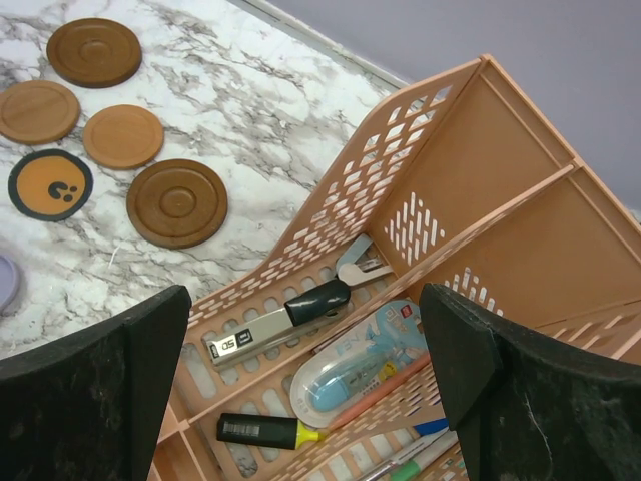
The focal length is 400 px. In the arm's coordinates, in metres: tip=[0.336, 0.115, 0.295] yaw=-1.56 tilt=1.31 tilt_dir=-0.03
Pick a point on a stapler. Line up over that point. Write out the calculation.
Stapler: pixel (275, 326)
Going straight down, the gripper lands at: (267, 372)
Error right in the picture ≈ 0.004 m
Error up in the picture ≈ 0.037 m
Picture right, in the arm's axes = (cos(yaw), sin(yaw)) = (cos(-1.56), sin(-1.56)) = (0.011, -1.000)
Picture up, in the arm's axes = (-sin(yaw), cos(yaw)) = (1.000, 0.011)
Move = error right * picture right + error up * picture up = 0.004 * (0.011, -1.000) + 0.037 * (1.000, 0.011) = (0.037, -0.004) m
Goal = tip + move = (0.336, 0.115) + (0.037, -0.004) = (0.373, 0.111) m
Distance to move = sqrt(0.037^2 + (-0.004)^2) = 0.037 m
Lined up before the move (within 0.02 m)? 0.037 >= 0.02, so no
